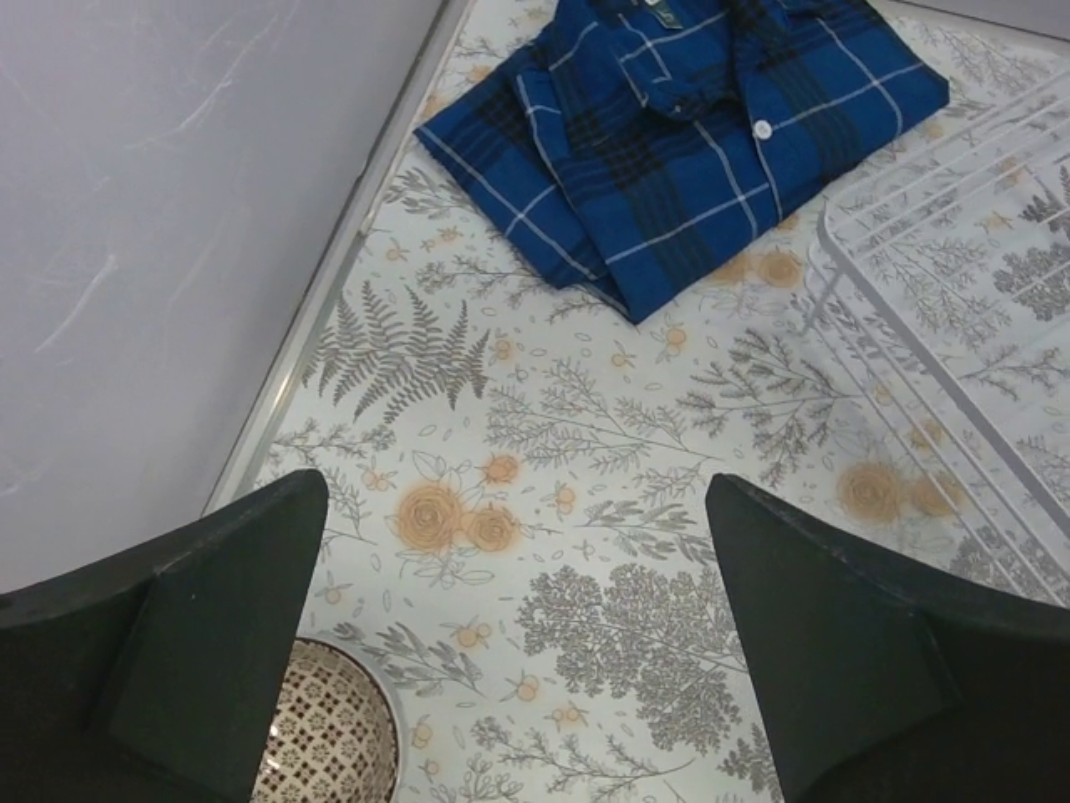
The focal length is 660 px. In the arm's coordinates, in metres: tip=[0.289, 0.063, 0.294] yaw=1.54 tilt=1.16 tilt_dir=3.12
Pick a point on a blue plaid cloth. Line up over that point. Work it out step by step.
Blue plaid cloth: at (656, 132)
Going straight down, the gripper lands at: (532, 559)
Gap right in the picture ≈ 0.086 m
Gap up in the picture ≈ 0.283 m
Picture right, in the arm's axes = (cos(yaw), sin(yaw)) = (cos(1.54), sin(1.54)) = (0.031, 1.000)
Picture up, in the arm's axes = (-sin(yaw), cos(yaw)) = (-1.000, 0.031)
Move = gap right × picture right + gap up × picture up = 0.086 × (0.031, 1.000) + 0.283 × (-1.000, 0.031) = (-0.280, 0.095) m
New position = tip + move = (0.289, 0.063) + (-0.280, 0.095) = (0.009, 0.158) m
Distance to move = √((-0.280)² + 0.095²) = 0.296 m
Lined up to begin with (within 0.02 m)? 0.296 ≥ 0.02, so no
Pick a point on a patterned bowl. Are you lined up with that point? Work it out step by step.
Patterned bowl: at (331, 751)
Going straight down, the gripper lands at: (532, 559)
Gap right in the picture ≈ -0.101 m
Gap up in the picture ≈ -0.099 m
Picture right, in the arm's axes = (cos(yaw), sin(yaw)) = (cos(1.54), sin(1.54)) = (0.031, 1.000)
Picture up, in the arm's axes = (-sin(yaw), cos(yaw)) = (-1.000, 0.031)
Move = gap right × picture right + gap up × picture up = -0.101 × (0.031, 1.000) + (-0.099) × (-1.000, 0.031) = (0.096, -0.104) m
New position = tip + move = (0.289, 0.063) + (0.096, -0.104) = (0.385, -0.041) m
Distance to move = √(0.096² + (-0.104)²) = 0.142 m
Lined up (within 0.02 m)? 0.142 ≥ 0.02, so no
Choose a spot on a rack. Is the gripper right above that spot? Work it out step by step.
Rack: at (942, 251)
Going straight down, the gripper lands at: (532, 559)
Gap right in the picture ≈ 0.284 m
Gap up in the picture ≈ 0.206 m
Picture right, in the arm's axes = (cos(yaw), sin(yaw)) = (cos(1.54), sin(1.54)) = (0.031, 1.000)
Picture up, in the arm's axes = (-sin(yaw), cos(yaw)) = (-1.000, 0.031)
Move = gap right × picture right + gap up × picture up = 0.284 × (0.031, 1.000) + 0.206 × (-1.000, 0.031) = (-0.197, 0.290) m
New position = tip + move = (0.289, 0.063) + (-0.197, 0.290) = (0.092, 0.353) m
Distance to move = √((-0.197)² + 0.290²) = 0.351 m
Lined up (within 0.02 m)? 0.351 ≥ 0.02, so no
